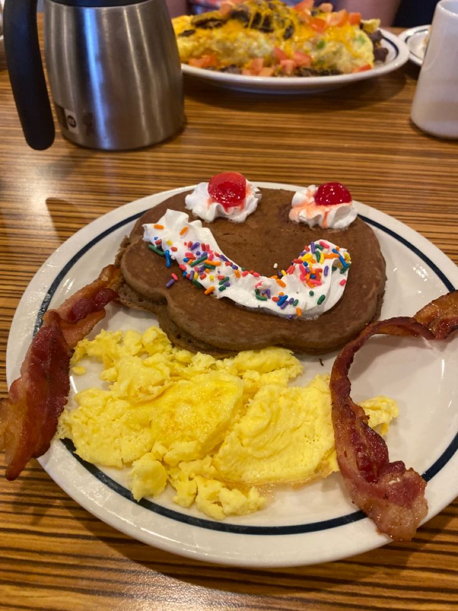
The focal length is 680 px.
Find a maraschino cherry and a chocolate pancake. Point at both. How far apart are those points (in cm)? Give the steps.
Maraschino cherry: at (228, 189), depth ≈ 47.0 cm
Chocolate pancake: at (259, 256), depth ≈ 45.1 cm
Gap in the image plane ≈ 5.2 cm
Depth gap = 47.0 - 45.1 = 1.9 cm
Total distance = √(gap in the image plane² + depth gap²) = √(5.2² + 1.9²) = 5.5 cm
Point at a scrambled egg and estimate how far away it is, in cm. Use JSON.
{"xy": [205, 421], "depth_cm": 35.8}
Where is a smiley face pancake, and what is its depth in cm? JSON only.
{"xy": [254, 272], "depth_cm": 42.9}
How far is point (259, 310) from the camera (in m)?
0.417
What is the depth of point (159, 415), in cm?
36.5
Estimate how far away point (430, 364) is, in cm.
40.6
